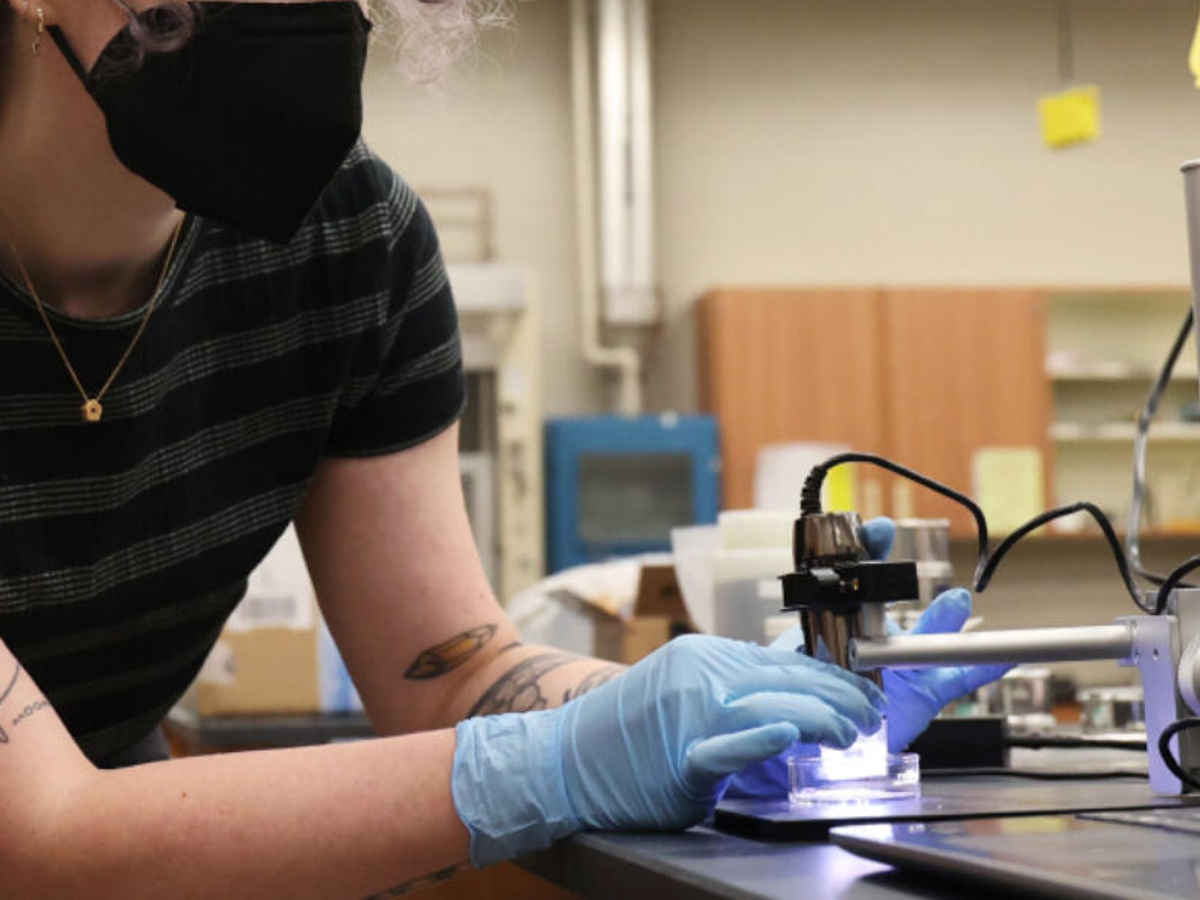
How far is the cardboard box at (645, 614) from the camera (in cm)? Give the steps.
Endpoints: (594, 654), (686, 606)
Actual size ≈ 10.3 cm
Size in the image = √((686 - 594)² + (654 - 606)²) = 104 px
Focal length ≈ 1790 px
Distance = focal length · actual size / size in the image = 1790 · 10.3 / 104 = 177.3 cm
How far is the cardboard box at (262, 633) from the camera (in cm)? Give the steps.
Endpoints: (287, 529), (286, 714)
Actual size ≈ 29.3 cm
Size in the image = √((287 - 286)² + (714 - 529)²) = 185 px
Distance = focal length · actual size / size in the image = 1790 · 29.3 / 185 = 283.5 cm
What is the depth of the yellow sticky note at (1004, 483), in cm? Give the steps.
Endpoints: (1009, 446), (1009, 531)
Actual size ≈ 27.2 cm
Size in the image = 531 - 446 = 85 px
Distance = focal length · actual size / size in the image = 1790 · 27.2 / 85 = 572.8 cm
